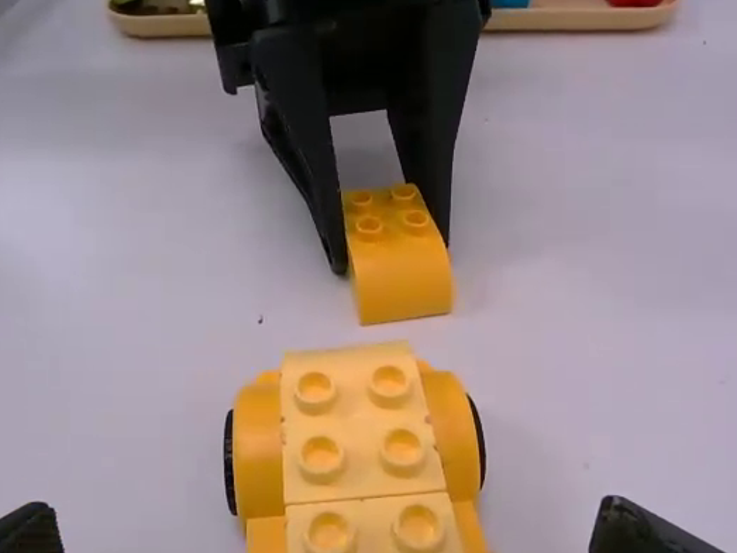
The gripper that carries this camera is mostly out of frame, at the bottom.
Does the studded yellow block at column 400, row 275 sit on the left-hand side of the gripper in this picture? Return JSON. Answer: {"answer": false}
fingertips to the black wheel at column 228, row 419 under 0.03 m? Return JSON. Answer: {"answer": false}
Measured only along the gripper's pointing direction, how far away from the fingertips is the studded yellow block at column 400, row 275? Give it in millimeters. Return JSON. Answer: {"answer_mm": 102}
